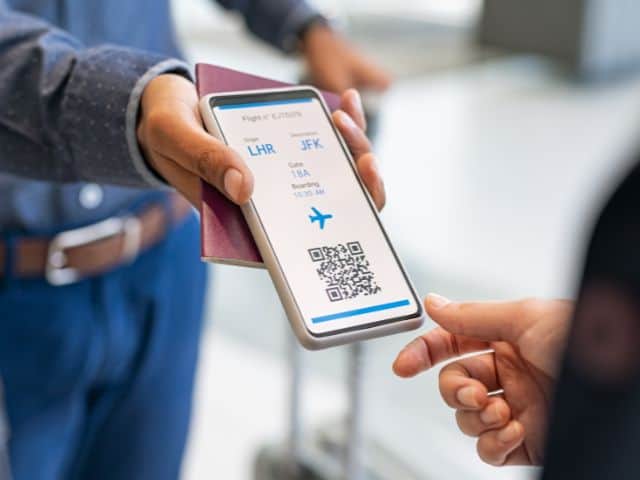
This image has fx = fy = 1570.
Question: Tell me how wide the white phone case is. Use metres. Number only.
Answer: 0.065

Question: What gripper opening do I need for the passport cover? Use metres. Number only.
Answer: 0.083

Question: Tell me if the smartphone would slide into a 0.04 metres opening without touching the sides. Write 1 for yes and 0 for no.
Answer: 0

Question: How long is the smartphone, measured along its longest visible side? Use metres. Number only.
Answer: 0.152

